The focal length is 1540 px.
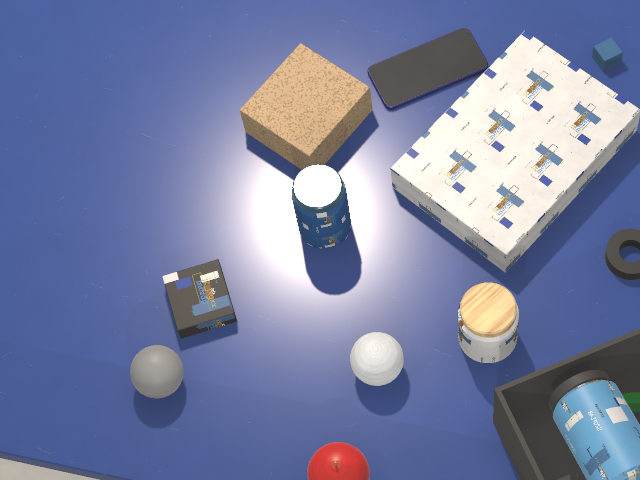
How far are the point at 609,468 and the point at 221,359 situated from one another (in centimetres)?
52.1

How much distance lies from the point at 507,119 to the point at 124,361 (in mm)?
589

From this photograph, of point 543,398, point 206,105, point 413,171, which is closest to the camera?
point 543,398

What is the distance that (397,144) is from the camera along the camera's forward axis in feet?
6.844

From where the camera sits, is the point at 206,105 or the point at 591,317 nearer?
the point at 591,317

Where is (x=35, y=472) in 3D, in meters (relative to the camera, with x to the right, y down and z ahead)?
(-0.538, 0.440, 2.919)

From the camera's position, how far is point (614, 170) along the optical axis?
2.041 m

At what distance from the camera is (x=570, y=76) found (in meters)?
2.044

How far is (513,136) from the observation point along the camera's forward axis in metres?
2.013

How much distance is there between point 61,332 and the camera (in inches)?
79.09

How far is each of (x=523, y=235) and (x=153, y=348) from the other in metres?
0.486

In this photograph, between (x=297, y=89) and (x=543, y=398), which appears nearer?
(x=543, y=398)

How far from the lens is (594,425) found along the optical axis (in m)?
1.760

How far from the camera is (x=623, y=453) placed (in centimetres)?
173.3

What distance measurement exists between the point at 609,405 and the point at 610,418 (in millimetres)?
18

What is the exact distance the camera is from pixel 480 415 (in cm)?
191.0

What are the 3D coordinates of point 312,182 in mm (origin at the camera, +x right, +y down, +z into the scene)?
(-9, -72, 1939)
